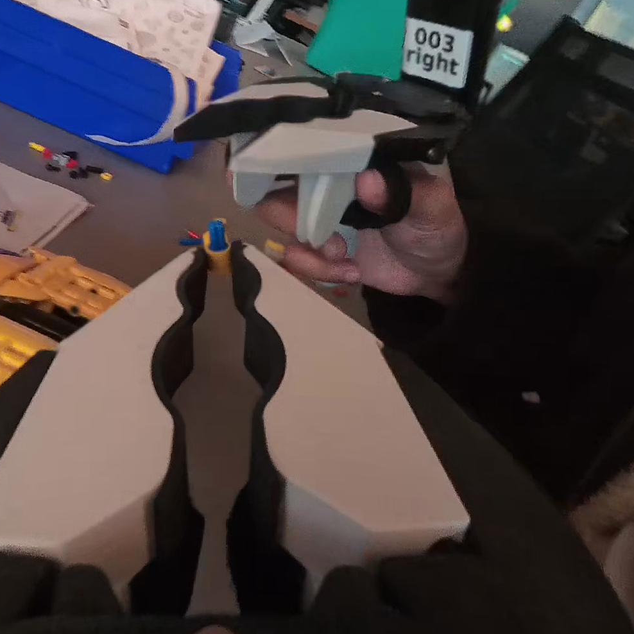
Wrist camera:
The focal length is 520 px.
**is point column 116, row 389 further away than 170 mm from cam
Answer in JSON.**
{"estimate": false}

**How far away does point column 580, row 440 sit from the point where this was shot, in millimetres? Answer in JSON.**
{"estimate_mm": 354}

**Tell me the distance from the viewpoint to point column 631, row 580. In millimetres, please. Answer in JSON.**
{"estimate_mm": 285}

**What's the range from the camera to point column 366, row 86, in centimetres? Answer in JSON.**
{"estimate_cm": 27.7}

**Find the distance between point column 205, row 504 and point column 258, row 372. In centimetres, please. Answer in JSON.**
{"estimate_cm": 17.2}

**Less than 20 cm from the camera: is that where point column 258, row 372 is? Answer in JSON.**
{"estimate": true}

